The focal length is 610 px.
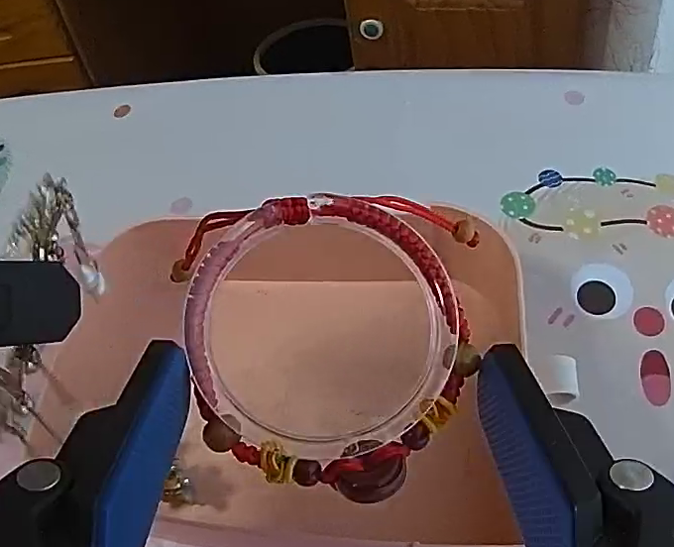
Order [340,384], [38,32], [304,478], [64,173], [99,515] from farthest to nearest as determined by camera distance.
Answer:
[38,32]
[64,173]
[340,384]
[304,478]
[99,515]

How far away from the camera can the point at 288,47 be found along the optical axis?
3.864 ft

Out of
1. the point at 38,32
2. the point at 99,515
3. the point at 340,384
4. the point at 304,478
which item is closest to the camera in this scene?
the point at 99,515

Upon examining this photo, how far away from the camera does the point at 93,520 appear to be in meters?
0.07

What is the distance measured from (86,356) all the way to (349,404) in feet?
0.37

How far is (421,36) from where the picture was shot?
0.83 m

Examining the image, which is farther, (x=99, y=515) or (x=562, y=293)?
(x=562, y=293)

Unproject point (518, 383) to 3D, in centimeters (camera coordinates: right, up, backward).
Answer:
(3.2, -2.0, -10.4)

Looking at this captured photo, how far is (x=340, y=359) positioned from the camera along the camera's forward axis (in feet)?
0.82

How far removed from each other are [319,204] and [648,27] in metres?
0.48

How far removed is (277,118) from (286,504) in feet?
0.76

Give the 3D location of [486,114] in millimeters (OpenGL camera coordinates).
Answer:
(87, 91, -336)

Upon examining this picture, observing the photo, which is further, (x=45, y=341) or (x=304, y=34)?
(x=304, y=34)

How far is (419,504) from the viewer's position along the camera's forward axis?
8.56 inches

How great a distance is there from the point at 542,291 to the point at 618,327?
3.9 centimetres

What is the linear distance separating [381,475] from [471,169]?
0.23 metres

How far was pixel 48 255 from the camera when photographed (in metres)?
0.14

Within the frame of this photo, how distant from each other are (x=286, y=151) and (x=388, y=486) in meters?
0.26

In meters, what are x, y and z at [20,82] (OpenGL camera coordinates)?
(-0.628, 0.362, -1.039)

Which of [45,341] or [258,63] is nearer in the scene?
[45,341]

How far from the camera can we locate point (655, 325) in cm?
24.3

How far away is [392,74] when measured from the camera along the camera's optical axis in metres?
0.37

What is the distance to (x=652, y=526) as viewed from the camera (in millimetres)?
67
